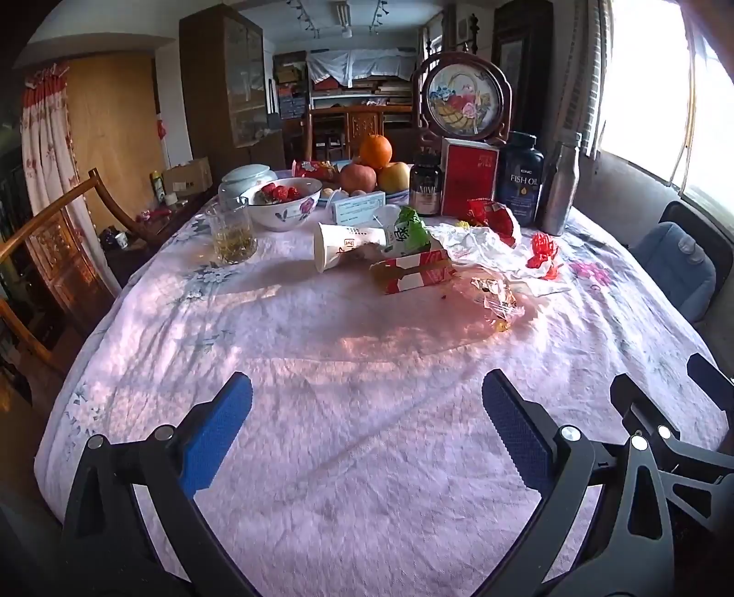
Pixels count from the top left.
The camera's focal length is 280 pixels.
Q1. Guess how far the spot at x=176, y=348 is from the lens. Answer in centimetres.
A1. 26.1 cm.

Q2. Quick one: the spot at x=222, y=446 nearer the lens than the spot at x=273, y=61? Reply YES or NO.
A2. YES.

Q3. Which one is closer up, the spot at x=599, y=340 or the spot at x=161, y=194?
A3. The spot at x=599, y=340.

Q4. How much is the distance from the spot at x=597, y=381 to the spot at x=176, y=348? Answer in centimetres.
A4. 45.7 cm.

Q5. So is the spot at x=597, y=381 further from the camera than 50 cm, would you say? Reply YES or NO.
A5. NO.

